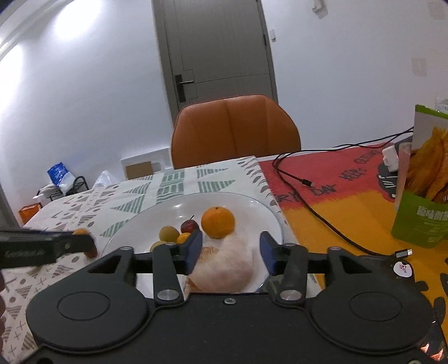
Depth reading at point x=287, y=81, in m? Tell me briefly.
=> 1.352 m.
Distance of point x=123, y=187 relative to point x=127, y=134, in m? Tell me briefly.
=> Around 1.327 m.
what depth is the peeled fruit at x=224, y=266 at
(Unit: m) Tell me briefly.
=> It's about 0.185 m away.
